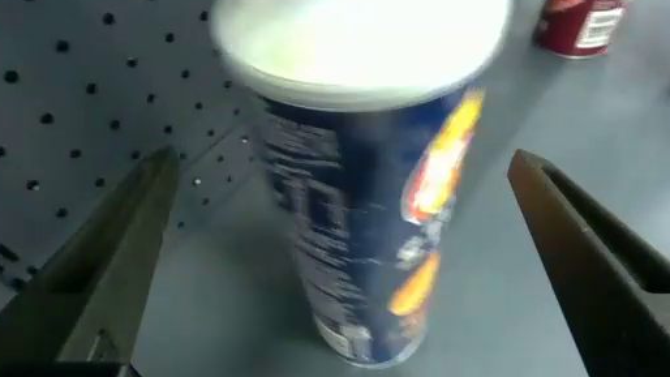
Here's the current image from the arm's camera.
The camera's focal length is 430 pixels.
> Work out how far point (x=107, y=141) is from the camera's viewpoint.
Depth: 23.9 cm.
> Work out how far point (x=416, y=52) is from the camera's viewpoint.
Depth: 9.4 cm.
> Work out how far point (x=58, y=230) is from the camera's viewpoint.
Depth: 24.1 cm.
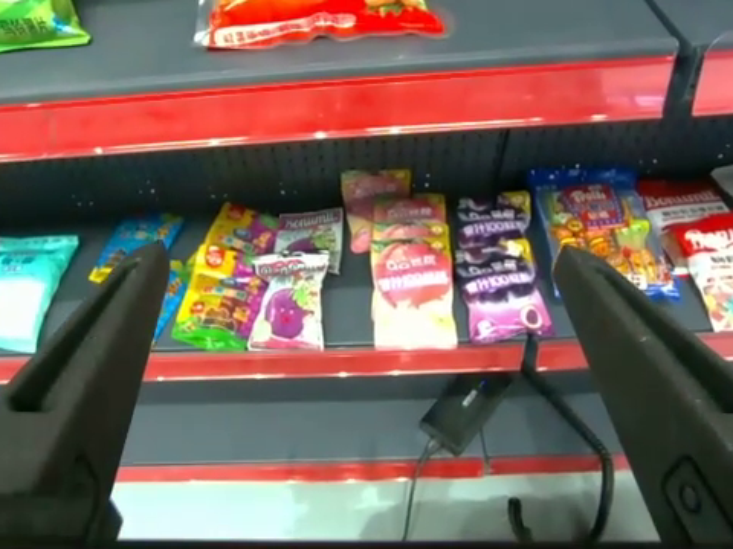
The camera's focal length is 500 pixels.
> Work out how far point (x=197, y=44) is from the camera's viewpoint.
Depth: 37.7 cm.
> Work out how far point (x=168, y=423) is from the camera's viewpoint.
Depth: 99.8 cm.
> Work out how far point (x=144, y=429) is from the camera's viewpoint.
Depth: 98.7 cm.
